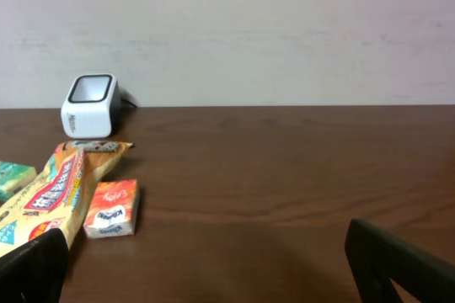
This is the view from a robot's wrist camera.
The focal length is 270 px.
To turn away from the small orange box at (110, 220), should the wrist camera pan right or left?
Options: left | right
right
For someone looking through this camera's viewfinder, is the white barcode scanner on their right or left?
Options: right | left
left
